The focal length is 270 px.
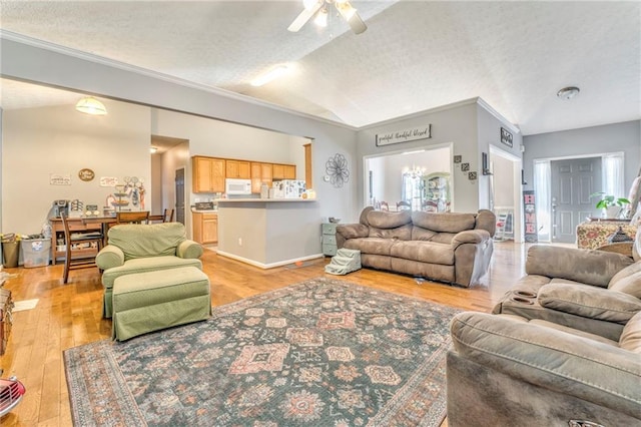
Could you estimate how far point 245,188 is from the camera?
7730mm

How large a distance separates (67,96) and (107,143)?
1.00 m

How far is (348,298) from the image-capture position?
295 centimetres

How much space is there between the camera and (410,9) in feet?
11.5

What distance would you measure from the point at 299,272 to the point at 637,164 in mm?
7204

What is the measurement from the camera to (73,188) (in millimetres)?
5109

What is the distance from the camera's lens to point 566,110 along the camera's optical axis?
17.6ft

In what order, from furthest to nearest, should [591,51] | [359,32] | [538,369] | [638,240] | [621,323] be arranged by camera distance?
[591,51] → [359,32] → [638,240] → [621,323] → [538,369]

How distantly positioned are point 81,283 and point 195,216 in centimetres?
342

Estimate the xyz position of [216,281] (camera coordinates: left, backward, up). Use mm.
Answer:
(1403, -3699, -915)

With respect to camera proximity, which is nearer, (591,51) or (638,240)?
(638,240)

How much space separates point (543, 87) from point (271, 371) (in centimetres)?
594

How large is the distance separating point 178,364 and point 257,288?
5.28 feet

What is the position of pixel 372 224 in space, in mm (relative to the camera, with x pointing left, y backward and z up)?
(-904, -4789, -184)

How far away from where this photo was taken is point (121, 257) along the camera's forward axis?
8.86 ft

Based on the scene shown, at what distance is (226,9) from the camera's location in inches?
111

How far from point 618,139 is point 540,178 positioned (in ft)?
4.93

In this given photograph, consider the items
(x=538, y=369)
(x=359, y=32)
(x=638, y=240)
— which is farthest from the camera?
(x=359, y=32)

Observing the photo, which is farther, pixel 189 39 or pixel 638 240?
pixel 189 39

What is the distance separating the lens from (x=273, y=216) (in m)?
4.46

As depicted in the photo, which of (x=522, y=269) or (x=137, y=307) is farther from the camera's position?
(x=522, y=269)

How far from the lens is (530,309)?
146 cm

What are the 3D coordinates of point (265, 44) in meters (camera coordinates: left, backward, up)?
(0.72, -3.59, 2.22)
